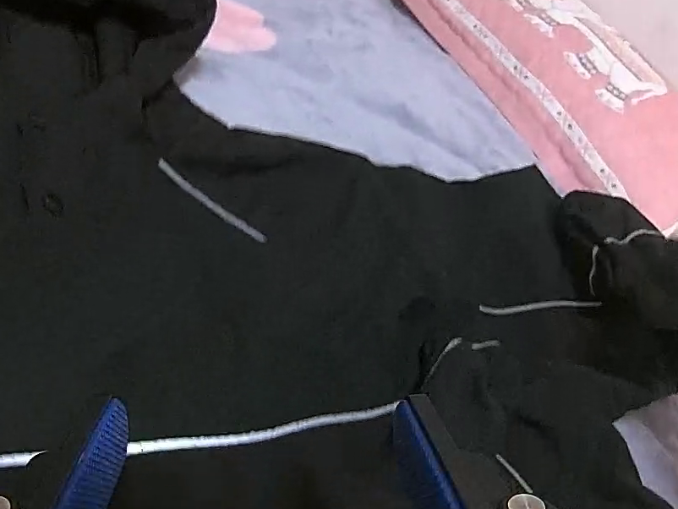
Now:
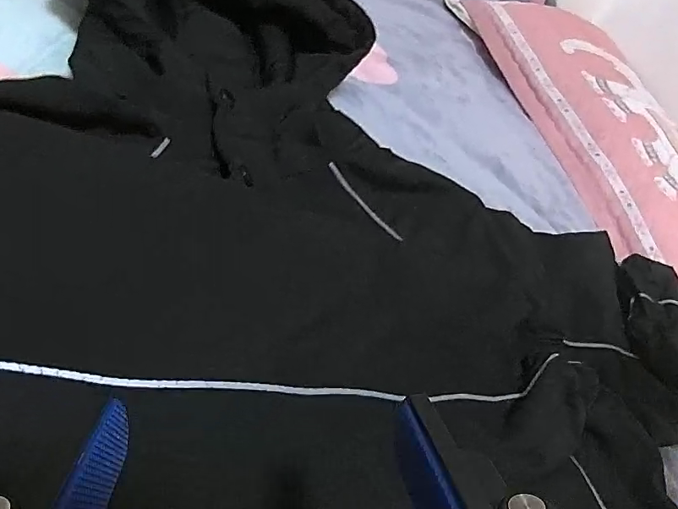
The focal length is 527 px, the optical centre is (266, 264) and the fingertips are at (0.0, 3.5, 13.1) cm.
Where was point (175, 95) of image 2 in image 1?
out of view
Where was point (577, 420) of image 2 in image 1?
[493, 420]
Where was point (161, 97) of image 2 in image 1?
out of view
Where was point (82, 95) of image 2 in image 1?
out of view
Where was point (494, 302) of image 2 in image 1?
[377, 287]
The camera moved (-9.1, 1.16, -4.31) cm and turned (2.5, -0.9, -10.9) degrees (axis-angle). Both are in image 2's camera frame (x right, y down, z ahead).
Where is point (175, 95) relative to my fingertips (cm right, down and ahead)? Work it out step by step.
Match in image 1: out of view, so can't triangulate
Depth by eye: about 31.8 cm
Right of the camera: about -5.8 cm
Down from the camera: about -10.7 cm
From the fingertips = (right, down, depth) - fingertips = (-5.8, -10.7, 31.8) - (0.0, 3.5, 13.1) = (-5.8, -14.2, 18.7) cm
Between the fingers? no
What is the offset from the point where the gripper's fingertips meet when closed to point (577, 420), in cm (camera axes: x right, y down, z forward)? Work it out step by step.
Match in image 1: (493, 420)
Lens distortion: too large to triangulate
Depth by eye: about 27.0 cm
Right of the camera: about 19.0 cm
Down from the camera: about 9.5 cm
From the fingertips = (right, down, depth) - fingertips = (19.0, 9.5, 27.0) - (0.0, 3.5, 13.1) = (19.0, 6.0, 13.9) cm
Between the fingers? no
